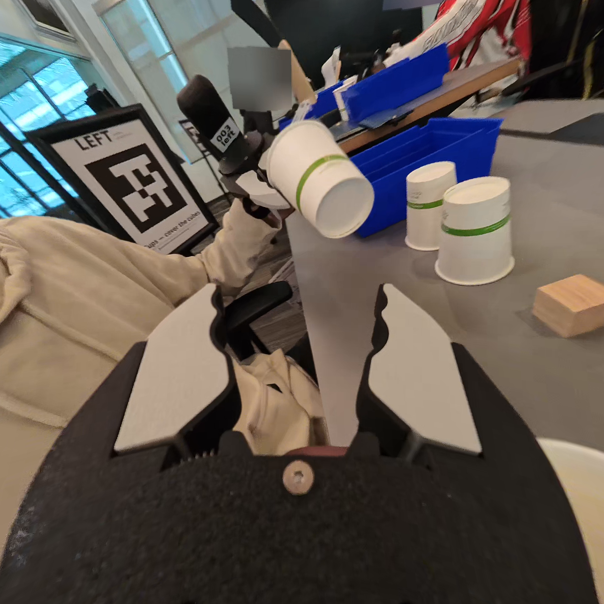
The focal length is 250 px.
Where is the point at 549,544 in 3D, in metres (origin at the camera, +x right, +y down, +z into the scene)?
(0.043, 0.042, 0.044)

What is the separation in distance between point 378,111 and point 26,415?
1.049 m

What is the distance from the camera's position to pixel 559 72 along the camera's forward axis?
98.0 cm

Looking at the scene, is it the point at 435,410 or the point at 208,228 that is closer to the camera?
the point at 435,410

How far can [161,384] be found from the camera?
7.2cm

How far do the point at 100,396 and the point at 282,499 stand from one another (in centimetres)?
5.7

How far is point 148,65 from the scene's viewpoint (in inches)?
152.22

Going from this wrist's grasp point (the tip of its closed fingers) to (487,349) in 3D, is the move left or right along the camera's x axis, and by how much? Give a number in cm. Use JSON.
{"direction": "right", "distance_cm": 19.6}

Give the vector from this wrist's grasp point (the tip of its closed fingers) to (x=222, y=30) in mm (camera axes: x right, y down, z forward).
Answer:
(-1166, -3990, 3592)

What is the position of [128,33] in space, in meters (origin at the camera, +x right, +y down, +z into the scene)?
(-2.492, -3.860, 3.647)

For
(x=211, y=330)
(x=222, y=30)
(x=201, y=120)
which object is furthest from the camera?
(x=222, y=30)

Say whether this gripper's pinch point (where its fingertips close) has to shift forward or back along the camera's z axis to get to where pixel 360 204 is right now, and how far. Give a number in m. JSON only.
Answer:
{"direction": "forward", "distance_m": 0.100}

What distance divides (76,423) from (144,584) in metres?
0.042

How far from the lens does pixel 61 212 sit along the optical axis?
4016 mm

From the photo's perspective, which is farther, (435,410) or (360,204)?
(360,204)

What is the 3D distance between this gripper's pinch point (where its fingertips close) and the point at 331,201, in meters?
0.120

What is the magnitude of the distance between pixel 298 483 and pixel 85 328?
33.4 cm

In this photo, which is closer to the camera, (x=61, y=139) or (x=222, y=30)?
(x=61, y=139)

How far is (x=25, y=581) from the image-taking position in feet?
0.132

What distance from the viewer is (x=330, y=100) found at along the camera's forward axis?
1.566 metres

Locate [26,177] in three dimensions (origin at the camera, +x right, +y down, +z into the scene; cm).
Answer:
(-407.5, -183.9, 374.5)

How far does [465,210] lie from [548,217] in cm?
19.5

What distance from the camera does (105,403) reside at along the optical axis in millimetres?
67

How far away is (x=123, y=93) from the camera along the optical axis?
3.745m

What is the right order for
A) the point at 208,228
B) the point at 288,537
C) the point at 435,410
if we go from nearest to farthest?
the point at 288,537, the point at 435,410, the point at 208,228

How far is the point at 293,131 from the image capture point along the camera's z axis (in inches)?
10.35
